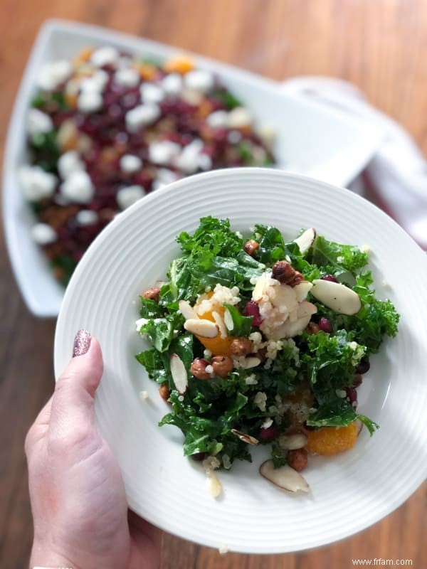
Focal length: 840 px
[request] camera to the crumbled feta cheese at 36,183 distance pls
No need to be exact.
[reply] roughly 23 in
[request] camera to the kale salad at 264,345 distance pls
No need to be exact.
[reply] roughly 15 in
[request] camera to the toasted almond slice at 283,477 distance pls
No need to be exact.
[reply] roughly 16 in
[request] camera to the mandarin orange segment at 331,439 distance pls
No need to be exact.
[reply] roughly 16 in
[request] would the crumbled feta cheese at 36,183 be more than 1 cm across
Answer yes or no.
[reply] yes
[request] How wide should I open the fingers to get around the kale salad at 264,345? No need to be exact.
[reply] roughly 5 in
